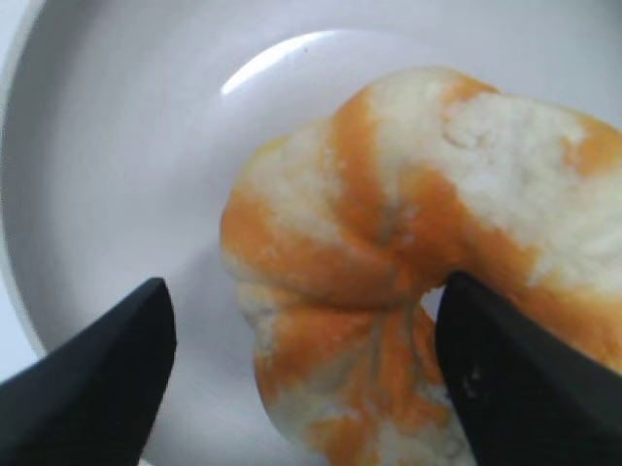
(1) Does the plate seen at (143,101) lie left or right of the jaws? Answer in a sentence.
Solution: Compared with the jaws, the plate is off to the left.
(2) I want to know how far the plate is from the camera. Answer in a sentence.
Solution: Relative to the camera, the plate sits at a depth of 16.5 centimetres.
